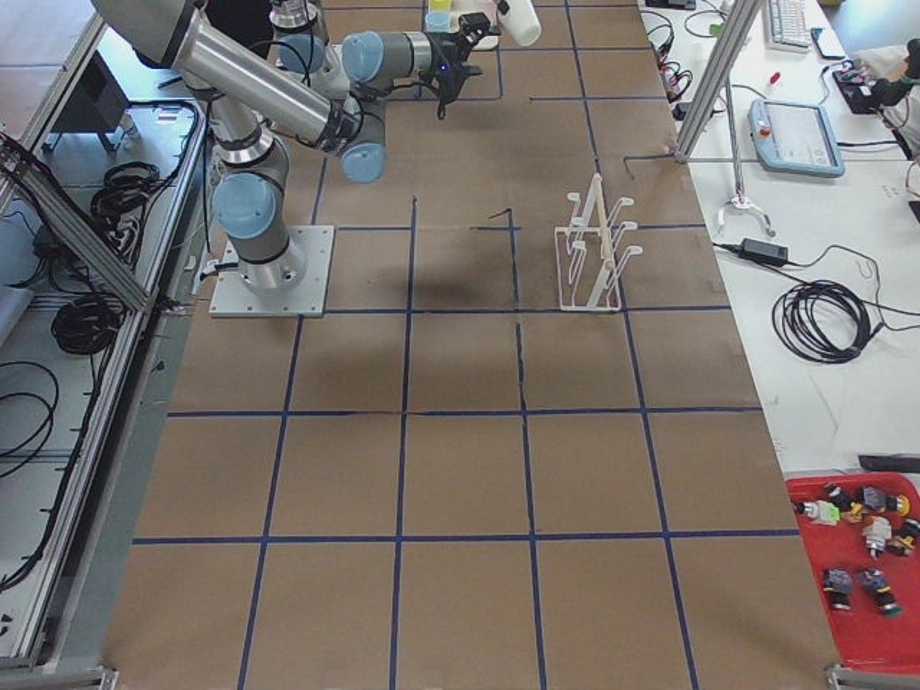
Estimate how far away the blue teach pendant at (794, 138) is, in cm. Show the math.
Actual size ≈ 22.7 cm
Opposite edges: (752, 138), (835, 138)
Size in the image = 835 − 752 = 83 px
Focal length ≈ 530 px
Depth = focal length × actual size ÷ size in the image = 530 × 22.7 ÷ 83 = 145.0 cm
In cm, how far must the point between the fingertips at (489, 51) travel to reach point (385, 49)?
27.5
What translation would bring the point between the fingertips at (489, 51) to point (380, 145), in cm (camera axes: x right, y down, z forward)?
-20.1, 25.2, -15.9
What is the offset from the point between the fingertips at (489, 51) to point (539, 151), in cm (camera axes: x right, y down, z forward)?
15.3, 9.1, 33.0
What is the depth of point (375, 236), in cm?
128.5
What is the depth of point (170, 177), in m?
2.291
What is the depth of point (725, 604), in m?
0.883
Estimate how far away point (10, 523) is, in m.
1.588
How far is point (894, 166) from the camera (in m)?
1.481
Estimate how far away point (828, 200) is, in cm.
142.9
